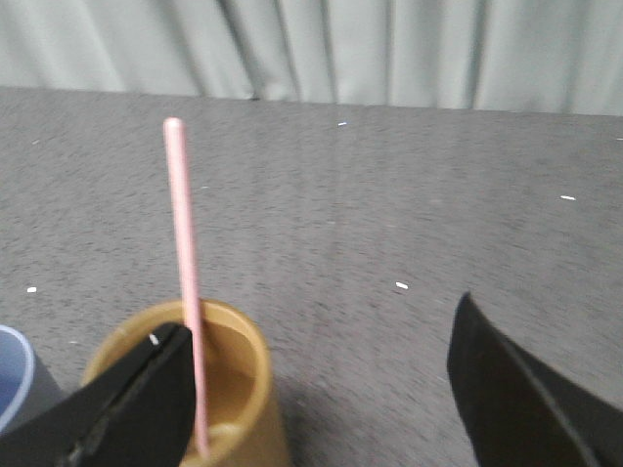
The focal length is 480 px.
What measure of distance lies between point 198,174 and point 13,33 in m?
0.388

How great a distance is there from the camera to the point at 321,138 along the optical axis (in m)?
0.586

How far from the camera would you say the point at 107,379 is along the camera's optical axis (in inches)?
3.42

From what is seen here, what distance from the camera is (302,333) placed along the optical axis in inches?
15.01

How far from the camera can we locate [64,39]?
2.197 ft

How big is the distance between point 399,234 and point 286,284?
120 mm

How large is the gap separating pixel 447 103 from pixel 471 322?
565 mm

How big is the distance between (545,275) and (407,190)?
15.7 cm

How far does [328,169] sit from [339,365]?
247mm

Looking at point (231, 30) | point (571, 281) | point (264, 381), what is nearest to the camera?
point (264, 381)

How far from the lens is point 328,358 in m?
0.364

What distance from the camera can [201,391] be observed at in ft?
0.717

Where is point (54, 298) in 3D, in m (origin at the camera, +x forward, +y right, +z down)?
(0.422, -0.223, 0.056)

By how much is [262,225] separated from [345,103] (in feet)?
0.836

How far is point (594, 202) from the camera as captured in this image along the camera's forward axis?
475 millimetres

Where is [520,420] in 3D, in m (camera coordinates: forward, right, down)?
(0.081, 0.035, 0.031)

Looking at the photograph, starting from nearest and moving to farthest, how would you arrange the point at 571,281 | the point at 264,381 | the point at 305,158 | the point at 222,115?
the point at 264,381
the point at 571,281
the point at 305,158
the point at 222,115

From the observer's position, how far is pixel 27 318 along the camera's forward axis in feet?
1.336

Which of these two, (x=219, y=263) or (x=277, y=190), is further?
(x=277, y=190)

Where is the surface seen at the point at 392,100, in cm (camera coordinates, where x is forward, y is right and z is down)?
(62.8, 10.6, -17.5)

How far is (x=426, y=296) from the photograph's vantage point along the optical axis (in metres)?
0.402

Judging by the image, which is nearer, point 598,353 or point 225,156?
point 598,353

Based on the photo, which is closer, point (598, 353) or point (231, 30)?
point (598, 353)
